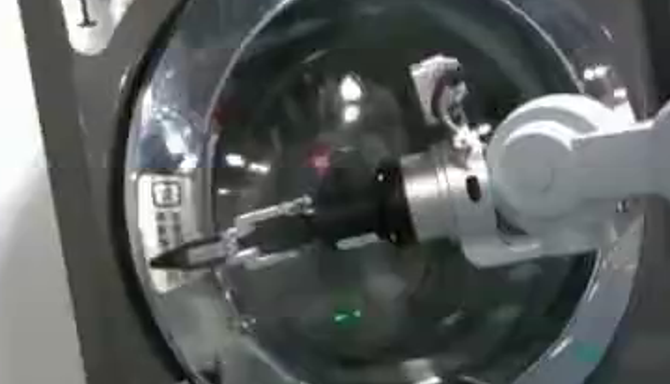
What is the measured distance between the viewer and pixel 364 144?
0.641 metres

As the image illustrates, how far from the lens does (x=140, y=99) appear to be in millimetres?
565

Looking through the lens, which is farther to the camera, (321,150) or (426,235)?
(321,150)

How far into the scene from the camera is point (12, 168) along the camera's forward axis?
1372 millimetres

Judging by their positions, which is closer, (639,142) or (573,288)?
(639,142)

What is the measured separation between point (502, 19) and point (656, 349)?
1.303 feet

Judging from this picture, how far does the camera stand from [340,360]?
0.622 meters

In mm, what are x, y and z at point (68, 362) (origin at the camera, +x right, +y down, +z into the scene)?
(-615, 392, 1351)

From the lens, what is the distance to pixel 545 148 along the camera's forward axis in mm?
401

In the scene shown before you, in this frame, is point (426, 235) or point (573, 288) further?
point (573, 288)

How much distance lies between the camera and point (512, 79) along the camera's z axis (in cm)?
68.0

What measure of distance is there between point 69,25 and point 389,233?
36.3 cm

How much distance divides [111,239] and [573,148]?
40.6cm

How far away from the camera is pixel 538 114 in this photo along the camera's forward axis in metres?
0.418

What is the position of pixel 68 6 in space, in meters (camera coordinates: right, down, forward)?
(-0.249, -0.172, 0.572)

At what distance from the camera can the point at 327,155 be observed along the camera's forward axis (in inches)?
25.03

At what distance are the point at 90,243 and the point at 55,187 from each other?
0.069 metres

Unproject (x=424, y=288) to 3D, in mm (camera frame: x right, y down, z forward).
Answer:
(95, 103, 659)

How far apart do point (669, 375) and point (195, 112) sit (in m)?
0.587

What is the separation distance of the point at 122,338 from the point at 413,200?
314 millimetres

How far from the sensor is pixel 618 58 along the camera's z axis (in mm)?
718
